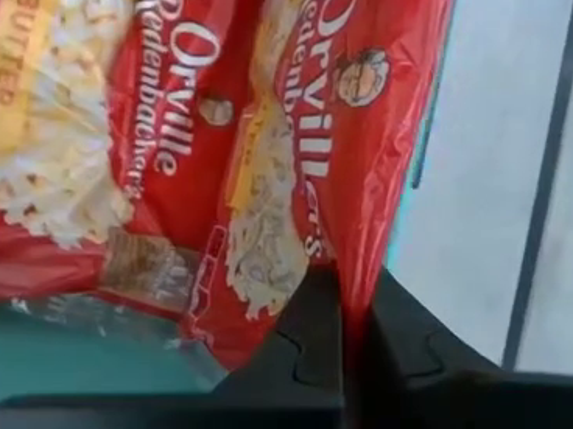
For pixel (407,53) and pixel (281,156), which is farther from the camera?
It's pixel (281,156).
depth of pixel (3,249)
Close to 148 millimetres.
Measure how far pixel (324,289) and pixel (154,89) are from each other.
I'd say 101 millimetres.
